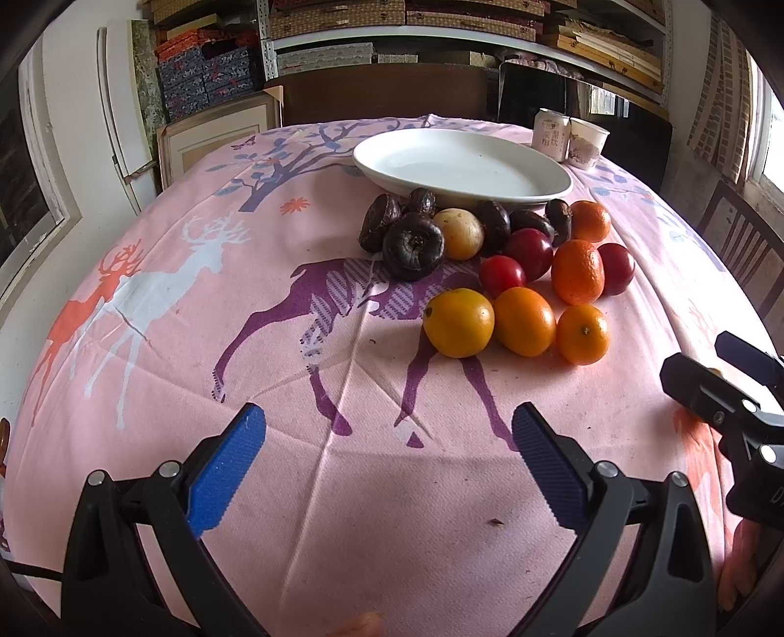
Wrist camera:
Prompt: Does the yellow fruit at (458, 321) measure narrower than 2 cm? (yes/no)
Response: No.

Prompt: does moving the dark wrinkled fruit at (415, 239) to the white plate at (464, 166) mean bringing it closer to the camera or farther from the camera?
Response: Farther.

Prompt: On screen, must the yellow fruit at (458, 321) move down or up to reach the dark round fruit at (491, 213)?
Response: Up.

Prompt: When the yellow fruit at (458, 321) is moved to the white plate at (464, 166), is the motion up or down in the image?
Response: Up.

Prompt: Imagine sliding the dark round fruit at (491, 213) to where the dark wrinkled fruit at (415, 239) is: how far left/right, up/down and forward/back does it go, by the camera's axes? Roughly is fine.
Response: Left by 6 cm, down by 3 cm and back by 1 cm.

